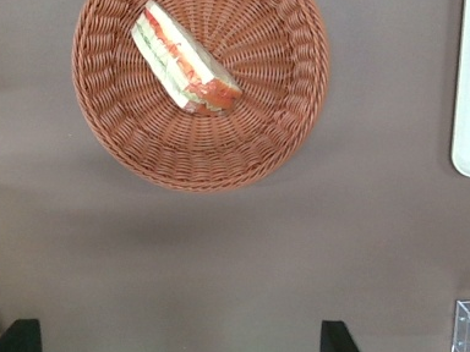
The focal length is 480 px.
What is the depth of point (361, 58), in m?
0.59
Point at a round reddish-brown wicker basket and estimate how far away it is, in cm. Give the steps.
Location: (278, 121)
Edge pixels: (72, 60), (328, 60)
Apparent size = 328 - 72 = 256 px
Actual size ≈ 29.0 cm
Distance from the camera = focal length · actual size / apparent size = 480 · 29.0 / 256 = 54.4 cm
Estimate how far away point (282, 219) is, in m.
0.65
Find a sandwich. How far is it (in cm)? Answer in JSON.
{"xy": [184, 61], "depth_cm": 48.3}
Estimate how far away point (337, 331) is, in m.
0.14
